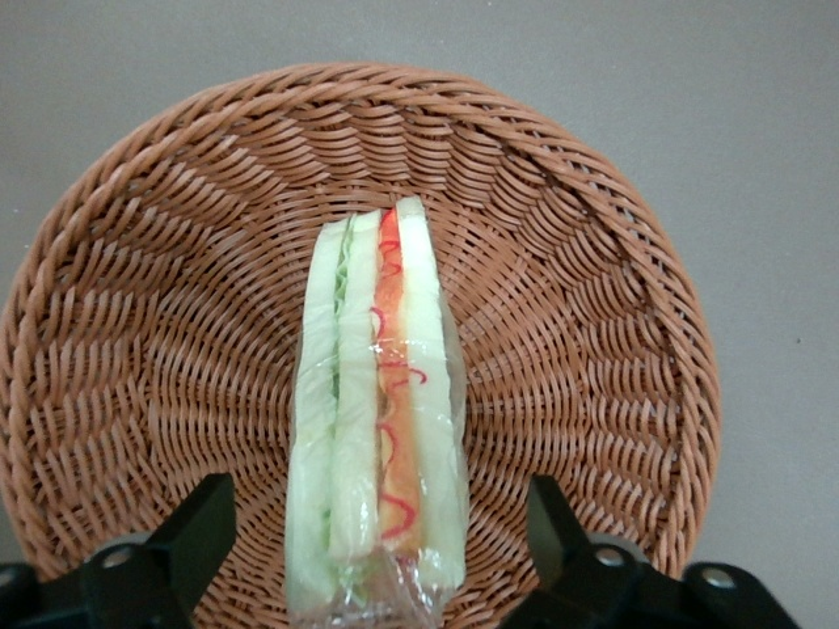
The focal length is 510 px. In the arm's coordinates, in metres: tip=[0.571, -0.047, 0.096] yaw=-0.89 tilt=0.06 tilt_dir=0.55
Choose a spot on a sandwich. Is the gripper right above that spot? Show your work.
Sandwich: pixel (380, 419)
Going straight down, the gripper lands at: (385, 484)
Offset right in the image ≈ 0.000 m
Offset up in the image ≈ 0.026 m
Image right, in the arm's axes = (cos(yaw), sin(yaw)) = (cos(-0.89), sin(-0.89)) = (0.629, -0.777)
Image up, in the arm's axes = (-sin(yaw), cos(yaw)) = (0.777, 0.629)
Move = offset right · image right + offset up · image up = 0.000 · (0.629, -0.777) + 0.026 · (0.777, 0.629) = (0.020, 0.016) m
New position = tip + move = (0.571, -0.047) + (0.020, 0.016) = (0.591, -0.031) m
Length of the move = √(0.020² + 0.016²) = 0.026 m
Lined up (within 0.02 m)? 0.026 ≥ 0.02, so no
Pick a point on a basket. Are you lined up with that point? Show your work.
Basket: pixel (577, 315)
Going straight down, the gripper lands at: (385, 484)
Offset right in the image ≈ 0.086 m
Offset up in the image ≈ 0.046 m
Image right, in the arm's axes = (cos(yaw), sin(yaw)) = (cos(-0.89), sin(-0.89)) = (0.629, -0.777)
Image up, in the arm's axes = (-sin(yaw), cos(yaw)) = (0.777, 0.629)
Move = offset right · image right + offset up · image up = 0.086 · (0.629, -0.777) + 0.046 · (0.777, 0.629) = (0.090, -0.038) m
New position = tip + move = (0.571, -0.047) + (0.090, -0.038) = (0.661, -0.085) m
Length of the move = √(0.090² + (-0.038)²) = 0.098 m
Lined up (within 0.02 m)? 0.098 ≥ 0.02, so no
